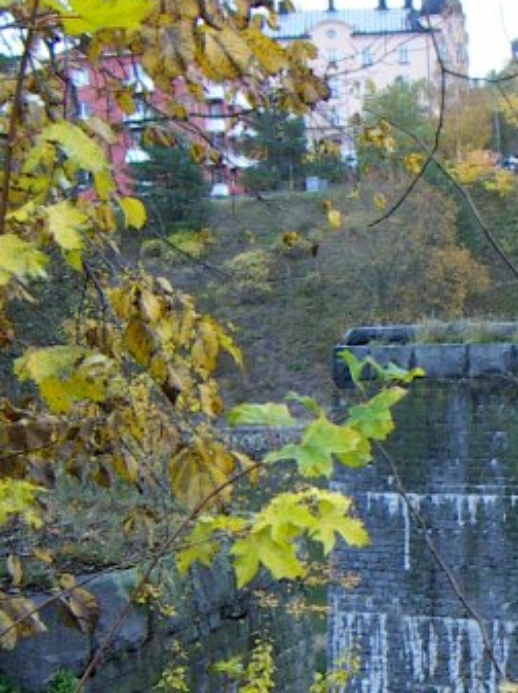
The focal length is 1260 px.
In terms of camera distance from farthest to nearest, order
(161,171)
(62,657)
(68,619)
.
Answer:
(161,171), (62,657), (68,619)

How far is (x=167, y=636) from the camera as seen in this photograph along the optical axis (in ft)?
20.9

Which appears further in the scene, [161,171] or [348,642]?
[161,171]

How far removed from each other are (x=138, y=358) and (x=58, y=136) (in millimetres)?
1262

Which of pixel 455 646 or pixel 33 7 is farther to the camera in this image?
pixel 455 646

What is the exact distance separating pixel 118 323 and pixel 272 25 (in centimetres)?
81

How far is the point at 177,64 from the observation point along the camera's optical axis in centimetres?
247

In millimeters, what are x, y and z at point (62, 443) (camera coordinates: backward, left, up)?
(-2956, 455, -226)

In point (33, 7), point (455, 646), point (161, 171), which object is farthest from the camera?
point (161, 171)

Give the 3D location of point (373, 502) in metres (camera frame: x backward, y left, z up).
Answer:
(-14.74, -1.34, -1.84)

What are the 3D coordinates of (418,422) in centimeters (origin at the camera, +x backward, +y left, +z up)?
(-1490, -189, -91)

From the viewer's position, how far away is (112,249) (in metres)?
3.28

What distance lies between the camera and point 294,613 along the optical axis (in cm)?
758

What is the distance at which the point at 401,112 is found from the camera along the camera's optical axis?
78.5 ft

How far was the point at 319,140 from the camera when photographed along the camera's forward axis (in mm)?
4364

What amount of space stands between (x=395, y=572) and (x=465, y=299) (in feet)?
41.8

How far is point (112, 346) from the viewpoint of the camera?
290 centimetres

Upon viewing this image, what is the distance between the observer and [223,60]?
2545 millimetres

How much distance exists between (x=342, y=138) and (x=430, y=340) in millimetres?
10871

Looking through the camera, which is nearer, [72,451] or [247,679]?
[72,451]

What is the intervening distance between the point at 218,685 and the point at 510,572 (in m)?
8.37

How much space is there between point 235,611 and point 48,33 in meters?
5.19

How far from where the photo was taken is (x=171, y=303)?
2.94 metres
